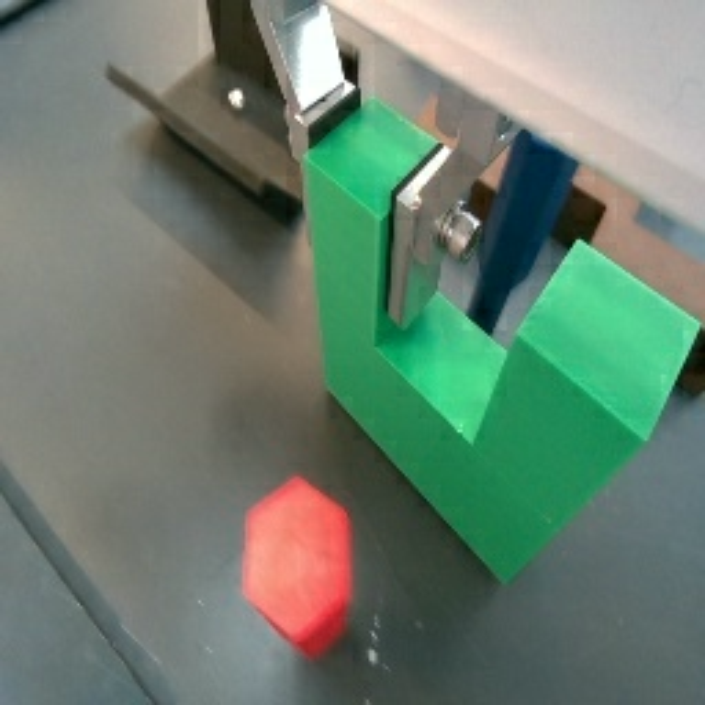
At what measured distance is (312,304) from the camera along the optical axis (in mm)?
228

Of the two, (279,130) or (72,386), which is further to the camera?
(279,130)

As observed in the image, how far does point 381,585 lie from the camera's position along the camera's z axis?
0.571 feet

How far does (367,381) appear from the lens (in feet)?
0.556

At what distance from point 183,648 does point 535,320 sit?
0.154 meters

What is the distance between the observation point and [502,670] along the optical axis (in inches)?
6.41

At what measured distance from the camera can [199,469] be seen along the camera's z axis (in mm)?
191

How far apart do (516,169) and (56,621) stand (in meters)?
0.201

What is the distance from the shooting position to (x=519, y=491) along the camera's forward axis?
129 mm

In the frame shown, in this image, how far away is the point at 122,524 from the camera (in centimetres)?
18.1

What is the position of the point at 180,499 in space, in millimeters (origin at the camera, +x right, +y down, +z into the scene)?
(-71, 48, 186)

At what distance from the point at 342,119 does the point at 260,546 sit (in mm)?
97

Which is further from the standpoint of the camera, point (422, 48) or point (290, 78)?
point (290, 78)

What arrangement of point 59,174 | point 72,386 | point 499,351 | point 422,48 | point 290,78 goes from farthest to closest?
point 59,174 → point 72,386 → point 499,351 → point 290,78 → point 422,48

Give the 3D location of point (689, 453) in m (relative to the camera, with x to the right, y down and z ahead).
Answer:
(0.161, 0.035, 0.199)

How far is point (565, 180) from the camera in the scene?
0.462 feet

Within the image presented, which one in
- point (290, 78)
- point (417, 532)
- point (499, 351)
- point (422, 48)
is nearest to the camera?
point (422, 48)

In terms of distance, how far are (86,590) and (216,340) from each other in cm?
9.8

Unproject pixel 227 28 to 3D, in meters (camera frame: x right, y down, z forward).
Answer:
(-0.077, -0.160, 0.281)

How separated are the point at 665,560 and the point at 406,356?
134mm

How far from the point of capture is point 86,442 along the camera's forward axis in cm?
19.6

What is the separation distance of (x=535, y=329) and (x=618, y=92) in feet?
0.147

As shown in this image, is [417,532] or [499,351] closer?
[499,351]
